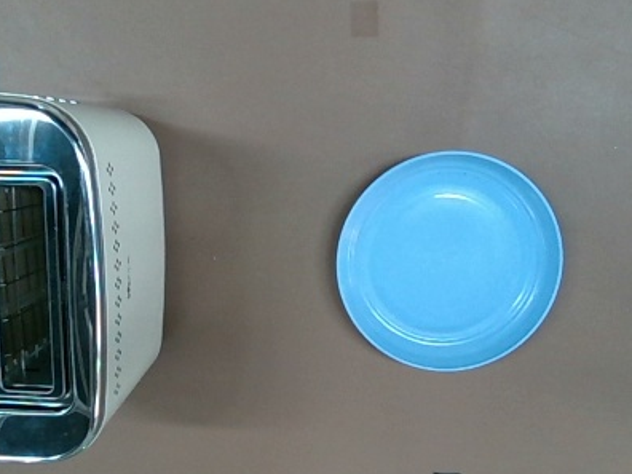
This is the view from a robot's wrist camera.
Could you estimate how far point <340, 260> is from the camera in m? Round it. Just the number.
0.55

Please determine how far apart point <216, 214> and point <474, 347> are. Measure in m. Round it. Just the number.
0.27

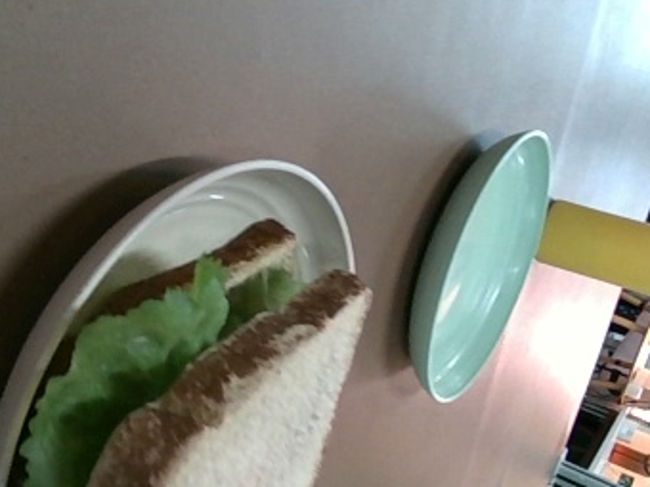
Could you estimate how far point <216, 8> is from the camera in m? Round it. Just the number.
0.25

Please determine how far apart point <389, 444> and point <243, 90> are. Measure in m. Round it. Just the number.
0.35

